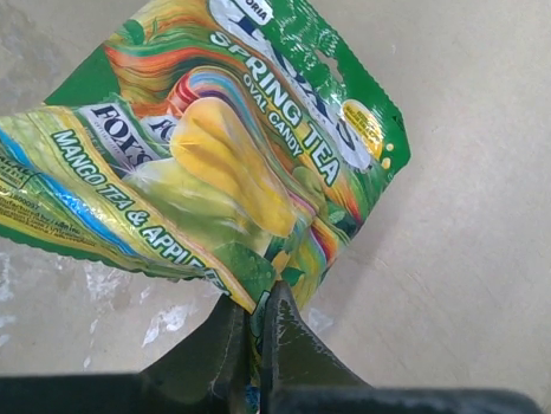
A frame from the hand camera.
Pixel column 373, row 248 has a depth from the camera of 303 mm.
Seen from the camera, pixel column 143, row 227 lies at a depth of 117 mm.
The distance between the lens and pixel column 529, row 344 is 306 mm.
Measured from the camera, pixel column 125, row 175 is 123 mm away.
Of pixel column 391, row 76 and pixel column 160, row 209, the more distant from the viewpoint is pixel column 391, row 76.
